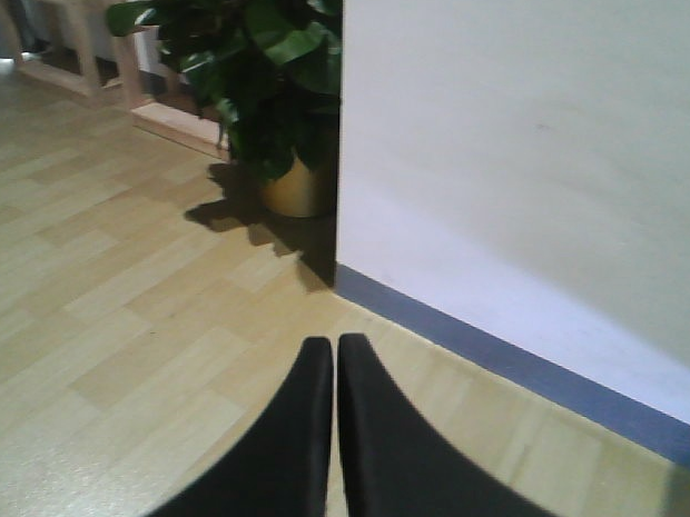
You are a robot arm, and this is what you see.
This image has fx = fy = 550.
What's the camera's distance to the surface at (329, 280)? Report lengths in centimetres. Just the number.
160.0
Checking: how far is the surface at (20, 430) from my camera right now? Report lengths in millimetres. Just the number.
1160
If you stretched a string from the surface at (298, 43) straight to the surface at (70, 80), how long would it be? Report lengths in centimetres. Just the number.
190.6
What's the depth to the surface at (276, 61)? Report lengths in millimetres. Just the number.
1203
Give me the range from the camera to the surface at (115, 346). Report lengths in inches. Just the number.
53.7
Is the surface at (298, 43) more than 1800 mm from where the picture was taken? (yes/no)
No.
